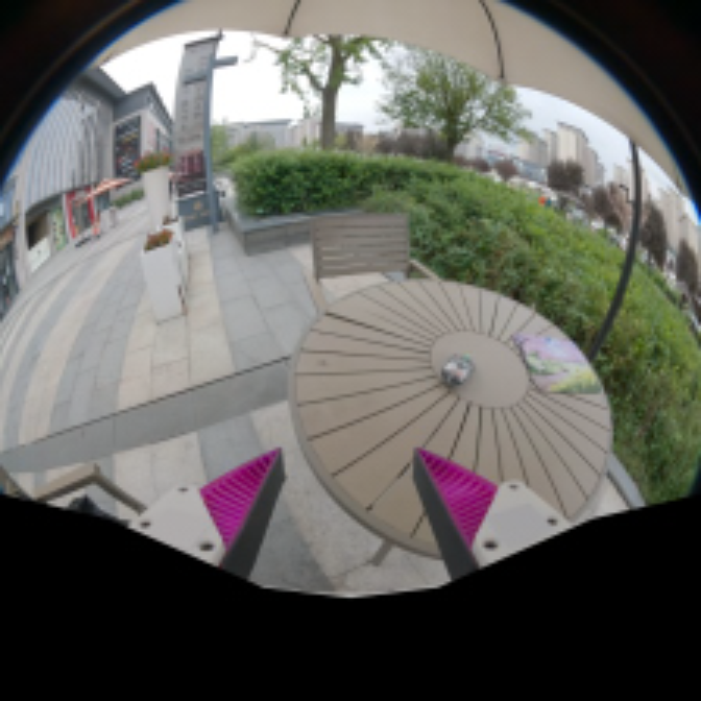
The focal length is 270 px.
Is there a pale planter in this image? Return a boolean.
True
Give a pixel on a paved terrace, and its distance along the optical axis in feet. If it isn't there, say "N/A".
126,330, 6.3 feet
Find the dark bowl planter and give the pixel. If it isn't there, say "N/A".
N/A
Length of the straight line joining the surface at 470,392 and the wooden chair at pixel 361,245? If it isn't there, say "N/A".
Approximately 3.2 feet.
